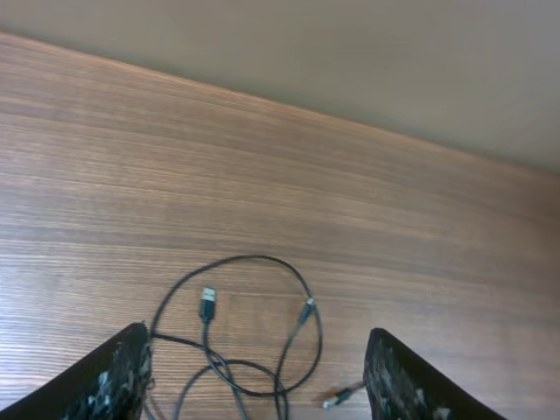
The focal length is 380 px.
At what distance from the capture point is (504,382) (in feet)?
1.562

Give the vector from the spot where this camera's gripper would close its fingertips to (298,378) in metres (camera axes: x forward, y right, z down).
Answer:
(0.289, 0.023, 0.138)

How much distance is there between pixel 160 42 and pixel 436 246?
0.456m

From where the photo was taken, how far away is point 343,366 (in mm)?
408

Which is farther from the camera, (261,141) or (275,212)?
(261,141)

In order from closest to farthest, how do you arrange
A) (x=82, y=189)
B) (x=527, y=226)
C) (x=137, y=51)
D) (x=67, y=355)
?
1. (x=67, y=355)
2. (x=82, y=189)
3. (x=137, y=51)
4. (x=527, y=226)

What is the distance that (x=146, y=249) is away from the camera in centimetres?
38.4

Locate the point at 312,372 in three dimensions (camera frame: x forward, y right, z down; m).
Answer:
(0.392, 0.033, 0.169)

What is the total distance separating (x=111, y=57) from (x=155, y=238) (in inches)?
10.20

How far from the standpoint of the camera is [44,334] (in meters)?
0.319

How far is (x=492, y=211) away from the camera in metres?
0.612

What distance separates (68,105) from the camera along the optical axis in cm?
42.2

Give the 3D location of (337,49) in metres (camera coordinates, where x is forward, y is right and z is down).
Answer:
(0.483, 0.073, -0.204)

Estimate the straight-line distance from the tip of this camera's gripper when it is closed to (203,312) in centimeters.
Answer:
29.6

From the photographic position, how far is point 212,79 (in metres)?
0.521

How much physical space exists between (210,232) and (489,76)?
0.431m

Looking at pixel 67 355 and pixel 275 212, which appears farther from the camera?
pixel 275 212

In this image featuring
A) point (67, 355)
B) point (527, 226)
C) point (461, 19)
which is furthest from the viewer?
point (527, 226)

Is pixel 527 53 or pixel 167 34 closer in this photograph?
pixel 167 34

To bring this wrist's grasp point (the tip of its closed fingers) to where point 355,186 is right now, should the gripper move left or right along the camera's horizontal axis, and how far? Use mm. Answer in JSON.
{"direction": "right", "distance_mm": 108}

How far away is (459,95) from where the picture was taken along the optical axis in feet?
1.822

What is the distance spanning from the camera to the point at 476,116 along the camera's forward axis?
596 millimetres

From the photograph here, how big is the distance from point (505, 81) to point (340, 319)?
15.76 inches

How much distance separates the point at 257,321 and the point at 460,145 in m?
0.477

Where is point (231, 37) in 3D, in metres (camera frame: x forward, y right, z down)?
(0.464, -0.060, -0.212)

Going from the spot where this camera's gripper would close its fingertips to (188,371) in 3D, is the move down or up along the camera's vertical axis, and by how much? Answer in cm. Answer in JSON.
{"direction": "down", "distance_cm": 11.8}

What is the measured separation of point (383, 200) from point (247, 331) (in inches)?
10.62
